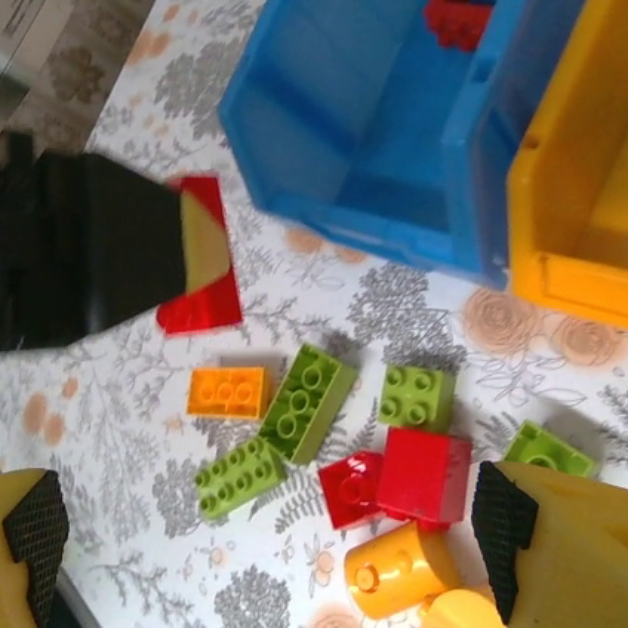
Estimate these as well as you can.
Prompt: If a box is put right beside the orange cylinder at (x=400, y=568) on its left-hand side in the picture, is it horizontally closer to the orange brick at (x=219, y=391) than the orange cylinder at (x=400, y=568) is?
Response: yes

Prompt: To grab the orange cylinder at (x=400, y=568) from the side while staying clear of the orange brick at (x=219, y=391), approach from its right or left side, camera's view?
Response: right

